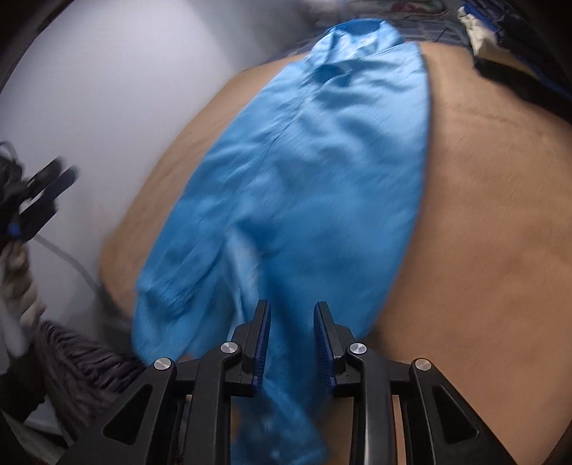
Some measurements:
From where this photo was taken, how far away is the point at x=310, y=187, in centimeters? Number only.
19.1
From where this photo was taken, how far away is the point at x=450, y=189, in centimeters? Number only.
14.3
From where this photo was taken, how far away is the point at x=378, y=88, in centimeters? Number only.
21.8
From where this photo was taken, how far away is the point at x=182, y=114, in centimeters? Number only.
49.0
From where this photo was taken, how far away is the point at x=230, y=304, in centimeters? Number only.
18.1
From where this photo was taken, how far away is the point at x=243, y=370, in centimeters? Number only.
7.3
